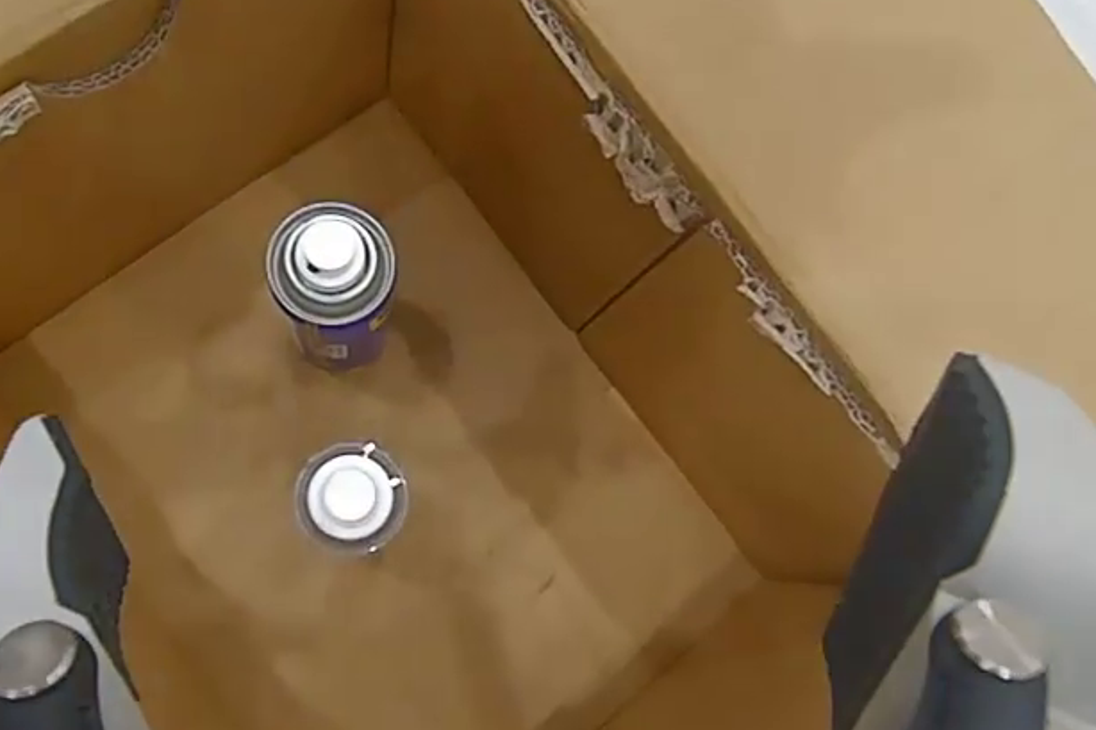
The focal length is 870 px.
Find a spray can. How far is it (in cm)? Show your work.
Location: (334, 272)
Edge pixels: (268, 285), (393, 285)
Size in pixels = 393 − 268 = 125 px
True size ≈ 4.2 cm
Distance from the camera = focal length × true size ÷ size in pixels = 870 × 4.2 ÷ 125 = 29.2 cm
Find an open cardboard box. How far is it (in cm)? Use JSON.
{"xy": [938, 106], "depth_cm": 26.0}
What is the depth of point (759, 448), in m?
0.318
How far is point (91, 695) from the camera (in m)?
0.084
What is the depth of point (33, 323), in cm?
35.9
